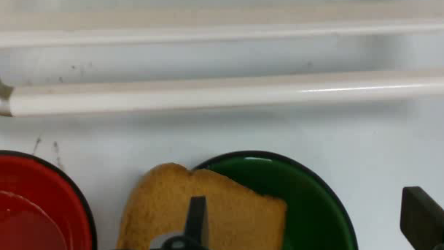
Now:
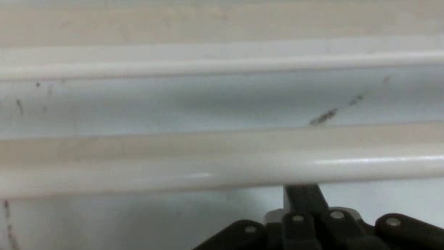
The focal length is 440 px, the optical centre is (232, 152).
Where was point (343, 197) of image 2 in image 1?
[279, 143]
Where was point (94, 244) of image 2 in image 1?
[117, 173]
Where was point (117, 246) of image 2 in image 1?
[132, 174]
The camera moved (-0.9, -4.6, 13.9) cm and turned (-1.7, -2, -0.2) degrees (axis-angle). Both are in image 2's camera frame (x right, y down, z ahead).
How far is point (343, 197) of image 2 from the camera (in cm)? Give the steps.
In image 1: (279, 143)
Lens distortion: small
Corrected for the turn = (279, 143) rotated by (1.7, 2, 0.2) degrees = (295, 130)
Shift in y = 130 − 197 = -67 px
Pixels from centre = 130 − 152 = -22 px
Depth = (focal length × move down − pixels from centre × move ahead) / shift = (440 × (-4.6) − (-22) × 13.9) / (-67) = (-2024 − (-305.8)) / (-67) = -1718.2 / (-67) = 25.6 cm
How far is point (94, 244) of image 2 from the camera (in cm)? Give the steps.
In image 1: (117, 173)
Lens distortion: small
Corrected for the turn = (117, 173) rotated by (1.7, 2, 0.2) degrees = (133, 159)
Shift in y = 159 − 244 = -85 px
Pixels from centre = 159 − 152 = 7 px
Depth = (focal length × move down − pixels from centre × move ahead) / shift = (440 × (-4.6) − 7 × 13.9) / (-85) = (-2024 − 97.3) / (-85) = -2121.3 / (-85) = 25.0 cm
